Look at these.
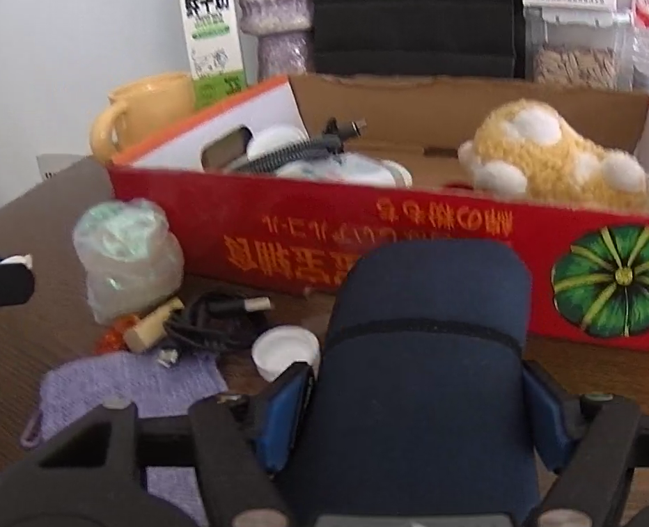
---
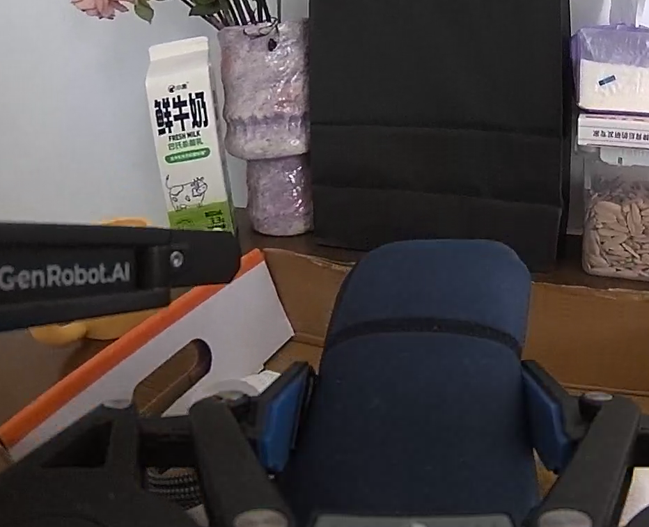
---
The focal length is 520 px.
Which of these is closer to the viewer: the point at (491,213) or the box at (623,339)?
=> the box at (623,339)
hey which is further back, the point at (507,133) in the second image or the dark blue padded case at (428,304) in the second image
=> the point at (507,133) in the second image
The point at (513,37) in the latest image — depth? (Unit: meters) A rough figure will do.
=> 0.38 metres
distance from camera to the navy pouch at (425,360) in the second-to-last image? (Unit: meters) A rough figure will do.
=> 0.11 metres
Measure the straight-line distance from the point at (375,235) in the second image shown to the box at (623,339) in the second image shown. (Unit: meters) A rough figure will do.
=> 0.30 metres
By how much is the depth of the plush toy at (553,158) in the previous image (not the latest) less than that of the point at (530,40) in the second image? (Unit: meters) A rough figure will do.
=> 0.14 metres
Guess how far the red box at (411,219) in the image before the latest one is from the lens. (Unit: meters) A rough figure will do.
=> 0.22 metres
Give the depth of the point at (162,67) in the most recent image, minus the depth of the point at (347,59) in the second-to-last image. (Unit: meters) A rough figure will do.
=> -0.10 metres
